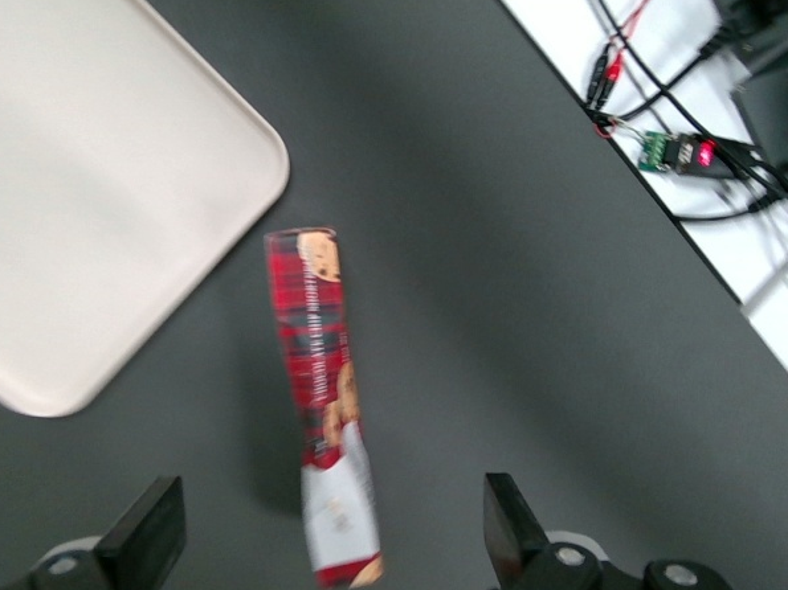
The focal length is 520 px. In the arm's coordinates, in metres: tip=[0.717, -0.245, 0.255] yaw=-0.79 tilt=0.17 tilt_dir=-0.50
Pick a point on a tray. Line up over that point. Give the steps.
Tray: at (74, 187)
Where the gripper would land: (304, 366)
Gap right in the picture: about -0.155 m
Gap up in the picture: about 0.119 m
Picture right, in the arm's axes = (cos(yaw), sin(yaw)) = (cos(-0.79), sin(-0.79)) = (0.704, -0.710)
Picture up, in the arm's axes = (-sin(yaw), cos(yaw)) = (0.710, 0.704)
Move = gap right * picture right + gap up * picture up = -0.155 * (0.704, -0.710) + 0.119 * (0.710, 0.704) = (-0.025, 0.194) m
New position = tip + move = (0.717, -0.245) + (-0.025, 0.194) = (0.692, -0.051) m
Distance to move = sqrt((-0.025)^2 + 0.194^2) = 0.196 m
Lined up before moving (within 0.02 m)? 0.196 >= 0.02, so no
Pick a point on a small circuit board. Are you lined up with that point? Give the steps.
Small circuit board: at (682, 150)
Where the gripper would land: (304, 366)
Gap right in the picture: about 0.316 m
Gap up in the picture: about 0.153 m
Picture right, in the arm's axes = (cos(yaw), sin(yaw)) = (cos(-0.79), sin(-0.79)) = (0.704, -0.710)
Picture up, in the arm's axes = (-sin(yaw), cos(yaw)) = (0.710, 0.704)
Move = gap right * picture right + gap up * picture up = 0.316 * (0.704, -0.710) + 0.153 * (0.710, 0.704) = (0.331, -0.117) m
New position = tip + move = (0.717, -0.245) + (0.331, -0.117) = (1.048, -0.362) m
Distance to move = sqrt(0.331^2 + (-0.117)^2) = 0.351 m
Lined up (within 0.02 m)? 0.351 >= 0.02, so no
